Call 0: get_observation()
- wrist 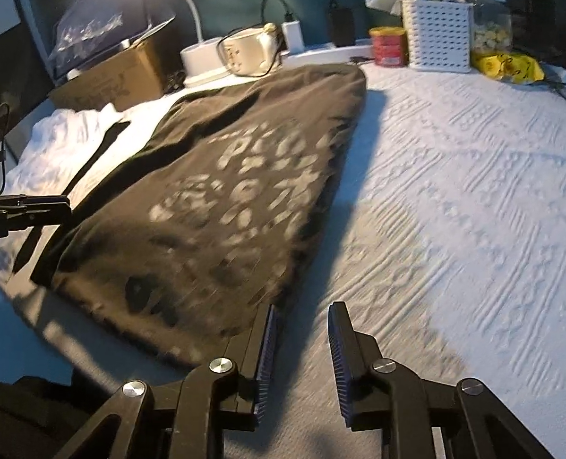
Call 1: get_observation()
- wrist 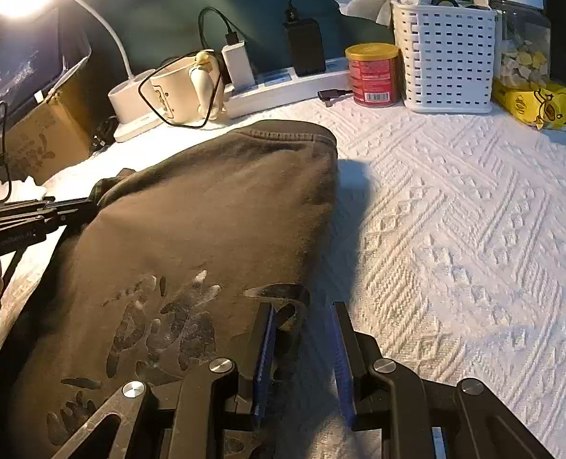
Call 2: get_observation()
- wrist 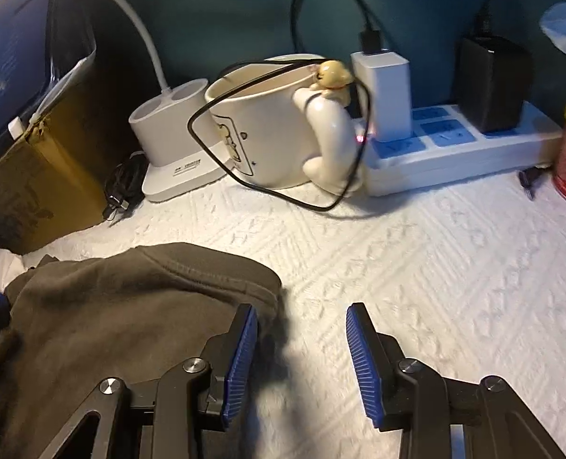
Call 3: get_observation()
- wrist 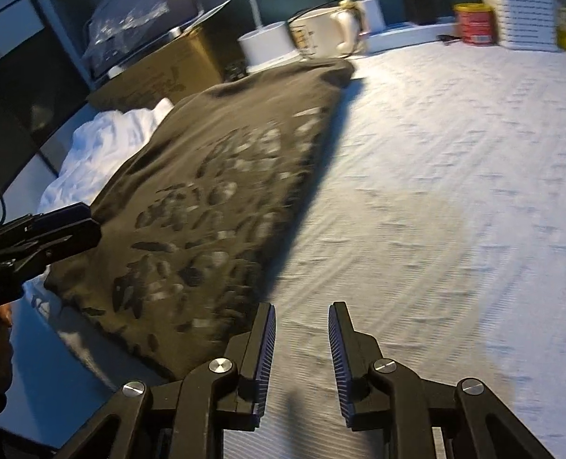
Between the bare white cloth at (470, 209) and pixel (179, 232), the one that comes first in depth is the bare white cloth at (470, 209).
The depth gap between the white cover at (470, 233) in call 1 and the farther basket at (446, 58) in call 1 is 4.9 cm.
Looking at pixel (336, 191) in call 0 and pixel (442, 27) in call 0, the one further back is pixel (442, 27) in call 0.
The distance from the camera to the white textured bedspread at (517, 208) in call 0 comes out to 16.3 cm.
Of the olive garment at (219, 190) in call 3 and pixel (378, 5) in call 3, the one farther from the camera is pixel (378, 5) in call 3.
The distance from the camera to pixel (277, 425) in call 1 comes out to 11.3 cm.
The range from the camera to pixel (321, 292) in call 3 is 15.6 cm.
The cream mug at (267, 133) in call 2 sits 19.1 cm from the camera.
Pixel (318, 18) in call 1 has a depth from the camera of 28.1 cm.
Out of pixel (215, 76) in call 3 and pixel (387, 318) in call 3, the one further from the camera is pixel (215, 76) in call 3.
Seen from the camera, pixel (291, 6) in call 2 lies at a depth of 18.5 cm.
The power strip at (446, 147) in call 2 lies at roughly 16.8 cm from the camera.
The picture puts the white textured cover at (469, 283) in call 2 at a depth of 13.0 cm.
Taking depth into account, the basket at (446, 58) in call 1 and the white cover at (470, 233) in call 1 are 17.4 cm apart.
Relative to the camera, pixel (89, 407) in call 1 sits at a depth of 12.1 cm.
